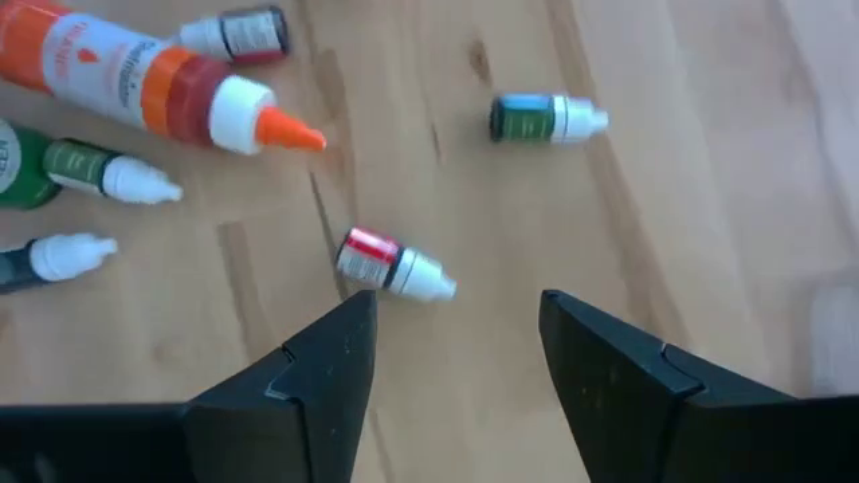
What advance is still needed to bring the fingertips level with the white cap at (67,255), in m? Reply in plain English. To be level with the white cap at (67,255), the gripper must still advance 0.058 m.
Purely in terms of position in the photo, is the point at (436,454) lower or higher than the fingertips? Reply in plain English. In the photo, the point at (436,454) appears lower than the fingertips.
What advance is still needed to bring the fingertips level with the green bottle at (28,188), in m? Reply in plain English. To be level with the green bottle at (28,188), the gripper must still advance 0.068 m.
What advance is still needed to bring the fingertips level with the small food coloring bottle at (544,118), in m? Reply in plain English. To be level with the small food coloring bottle at (544,118), the gripper must still advance 0.087 m.
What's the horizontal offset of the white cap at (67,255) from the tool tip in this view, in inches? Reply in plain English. Measured sideways from the fingers, the position of the white cap at (67,255) is 5.9 in left.
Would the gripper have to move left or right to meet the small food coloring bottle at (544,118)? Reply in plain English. The side of the gripper that the small food coloring bottle at (544,118) is on is the right.
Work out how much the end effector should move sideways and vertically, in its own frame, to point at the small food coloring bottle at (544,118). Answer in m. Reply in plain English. The sideways and vertical offset from the gripper's axis to the small food coloring bottle at (544,118) is 0.037 m right and 0.040 m up.
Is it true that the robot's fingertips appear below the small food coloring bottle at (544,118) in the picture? Yes.
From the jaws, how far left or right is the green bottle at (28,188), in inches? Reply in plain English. The horizontal offset in the image from the tool tip to the green bottle at (28,188) is 6.5 in left.
